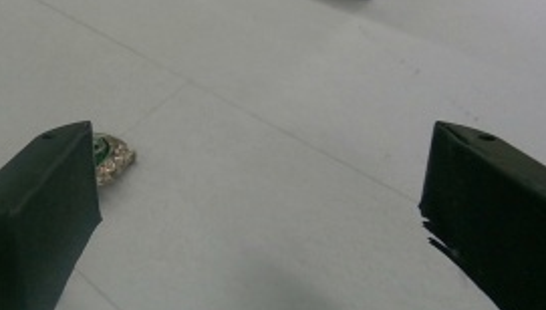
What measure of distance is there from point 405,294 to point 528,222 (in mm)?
79

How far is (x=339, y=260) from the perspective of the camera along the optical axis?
0.501ft

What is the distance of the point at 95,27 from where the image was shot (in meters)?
0.221

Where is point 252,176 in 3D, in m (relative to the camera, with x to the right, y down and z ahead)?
(-0.008, 0.008, 0.170)

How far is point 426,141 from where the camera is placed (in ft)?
0.620

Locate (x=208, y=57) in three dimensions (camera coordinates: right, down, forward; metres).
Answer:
(-0.032, -0.048, 0.212)

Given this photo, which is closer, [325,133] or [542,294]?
[542,294]

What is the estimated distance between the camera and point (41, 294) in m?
0.068

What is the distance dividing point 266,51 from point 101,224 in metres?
0.117

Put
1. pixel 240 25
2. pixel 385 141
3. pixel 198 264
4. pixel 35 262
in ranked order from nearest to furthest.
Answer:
1. pixel 35 262
2. pixel 198 264
3. pixel 385 141
4. pixel 240 25

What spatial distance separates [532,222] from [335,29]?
175 mm

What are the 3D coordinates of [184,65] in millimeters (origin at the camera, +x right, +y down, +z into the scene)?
(-43, -43, 206)

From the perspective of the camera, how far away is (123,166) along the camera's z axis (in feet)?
0.518

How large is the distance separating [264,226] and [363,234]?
0.034 m

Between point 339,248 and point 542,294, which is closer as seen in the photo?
point 542,294

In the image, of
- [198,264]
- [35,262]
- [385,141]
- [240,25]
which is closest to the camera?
[35,262]

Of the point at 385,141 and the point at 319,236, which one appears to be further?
the point at 385,141

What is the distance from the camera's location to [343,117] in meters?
0.193

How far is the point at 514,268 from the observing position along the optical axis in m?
0.081

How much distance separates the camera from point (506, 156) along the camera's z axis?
85 millimetres

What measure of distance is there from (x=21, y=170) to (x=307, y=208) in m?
0.110

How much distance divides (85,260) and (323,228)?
8.2cm

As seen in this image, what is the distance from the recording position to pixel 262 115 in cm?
19.0
